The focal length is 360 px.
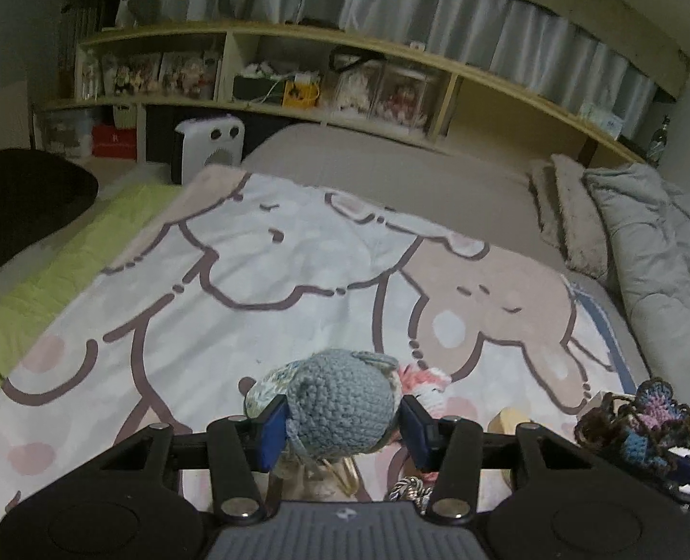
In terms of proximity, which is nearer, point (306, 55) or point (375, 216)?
point (375, 216)

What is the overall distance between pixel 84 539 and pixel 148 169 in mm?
1383

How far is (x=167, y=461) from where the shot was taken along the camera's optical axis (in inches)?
2.87

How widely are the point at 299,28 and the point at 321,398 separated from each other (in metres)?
1.113

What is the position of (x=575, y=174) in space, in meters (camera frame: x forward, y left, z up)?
(0.835, -0.648, 0.319)

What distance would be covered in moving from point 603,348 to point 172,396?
0.596 meters

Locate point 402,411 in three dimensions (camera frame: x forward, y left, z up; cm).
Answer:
(12.9, -2.2, -5.0)

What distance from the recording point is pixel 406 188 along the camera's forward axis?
0.781m

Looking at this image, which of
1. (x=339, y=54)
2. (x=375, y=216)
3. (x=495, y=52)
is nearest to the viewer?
(x=375, y=216)

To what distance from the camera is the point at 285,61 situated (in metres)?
1.154

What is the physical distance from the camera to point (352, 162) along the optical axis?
0.830m

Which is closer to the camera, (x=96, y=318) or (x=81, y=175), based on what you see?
(x=96, y=318)

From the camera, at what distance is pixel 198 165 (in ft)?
3.197

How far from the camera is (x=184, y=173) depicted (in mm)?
955

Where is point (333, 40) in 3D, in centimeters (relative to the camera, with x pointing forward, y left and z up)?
(89.8, 3.6, 72.2)

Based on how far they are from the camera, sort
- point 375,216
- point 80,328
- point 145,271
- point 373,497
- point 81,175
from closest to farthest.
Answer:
1. point 373,497
2. point 80,328
3. point 145,271
4. point 375,216
5. point 81,175

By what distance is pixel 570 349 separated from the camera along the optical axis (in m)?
0.458

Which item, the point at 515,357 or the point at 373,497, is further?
the point at 515,357

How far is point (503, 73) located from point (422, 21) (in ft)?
1.202

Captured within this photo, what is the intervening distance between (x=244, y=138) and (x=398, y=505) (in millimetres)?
1215

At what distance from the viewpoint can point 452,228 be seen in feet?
2.270

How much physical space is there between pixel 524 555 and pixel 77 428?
29.5 centimetres

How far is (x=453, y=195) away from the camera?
0.826 metres
